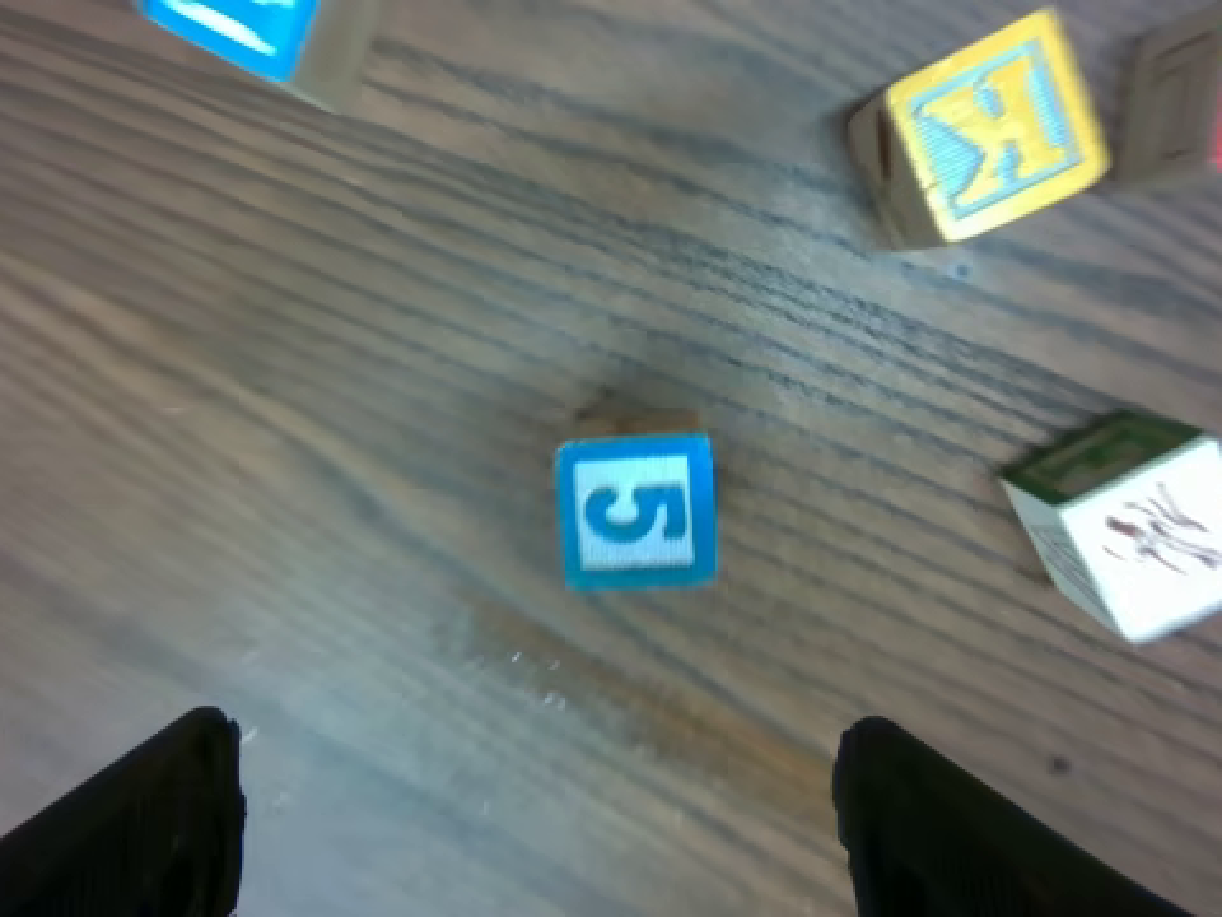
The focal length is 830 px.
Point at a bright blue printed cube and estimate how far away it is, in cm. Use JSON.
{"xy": [635, 480], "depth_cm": 16.1}
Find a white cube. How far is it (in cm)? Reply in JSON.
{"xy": [1134, 508], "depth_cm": 15.2}
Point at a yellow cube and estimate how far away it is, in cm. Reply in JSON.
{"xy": [976, 143], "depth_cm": 14.2}
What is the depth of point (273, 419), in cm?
19.9
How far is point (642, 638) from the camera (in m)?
0.20
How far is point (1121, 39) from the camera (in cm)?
16.4
